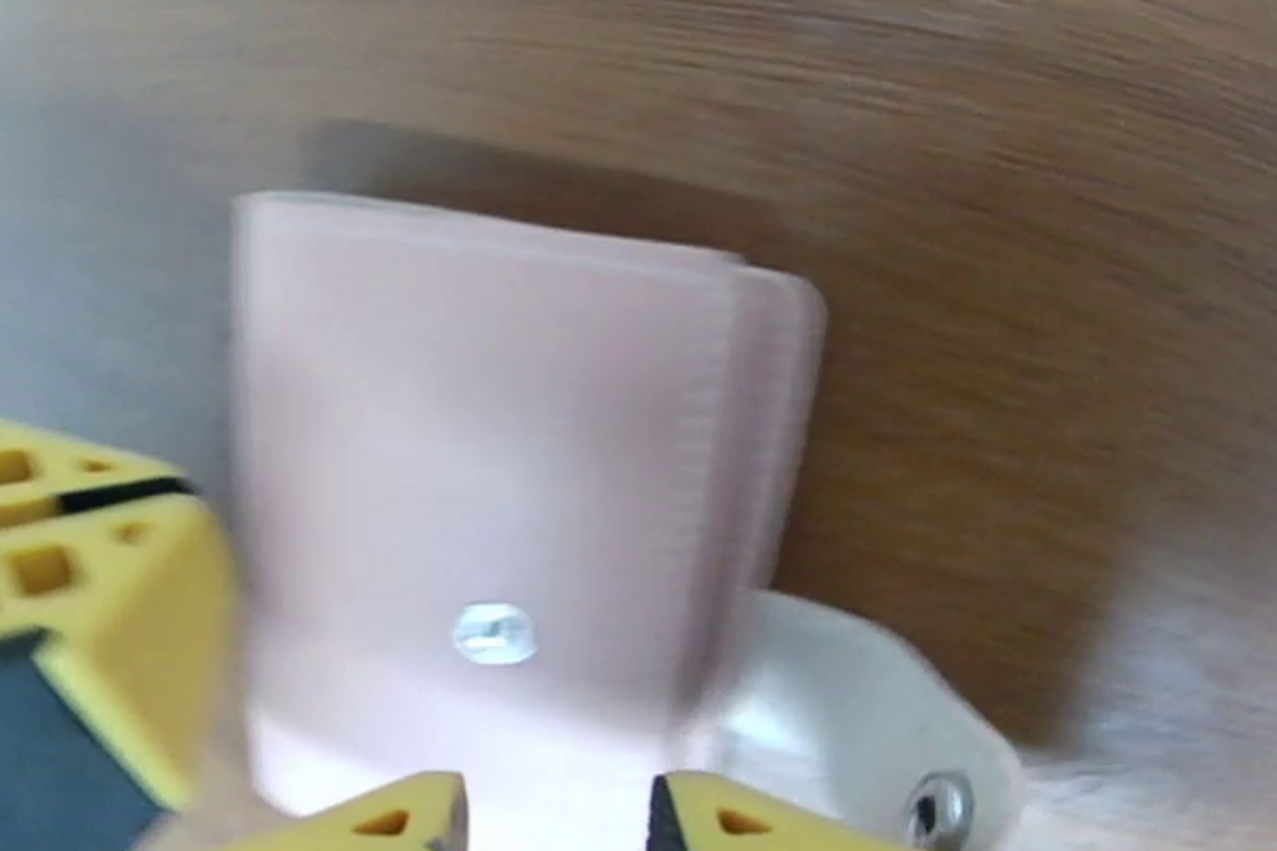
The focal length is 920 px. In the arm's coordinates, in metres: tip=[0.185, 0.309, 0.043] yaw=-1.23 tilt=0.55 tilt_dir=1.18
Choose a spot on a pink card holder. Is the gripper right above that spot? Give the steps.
Pink card holder: at (520, 442)
Spot straight below the gripper: (694, 677)
Gap right in the picture ≈ -0.023 m
Gap up in the picture ≈ 0.031 m
Picture right, in the arm's axes = (cos(yaw), sin(yaw)) = (cos(-1.23), sin(-1.23)) = (0.334, -0.942)
Picture up, in the arm's axes = (-sin(yaw), cos(yaw)) = (0.942, 0.334)
Move = gap right × picture right + gap up × picture up = -0.023 × (0.334, -0.942) + 0.031 × (0.942, 0.334) = (0.022, 0.032) m
Target = tip + move = (0.185, 0.309) + (0.022, 0.032) = (0.207, 0.341) m
Distance to move = √(0.022² + 0.032²) = 0.039 m
Lined up (within 0.02 m)? 0.039 ≥ 0.02, so no
